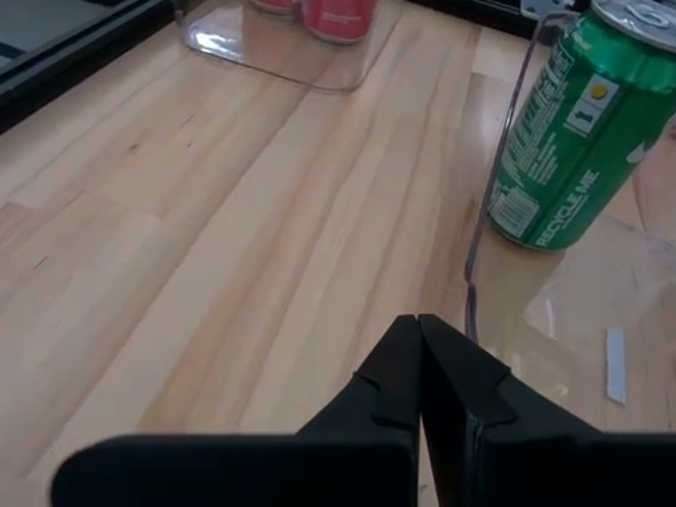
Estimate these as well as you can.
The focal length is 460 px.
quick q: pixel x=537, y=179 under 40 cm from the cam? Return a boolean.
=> true
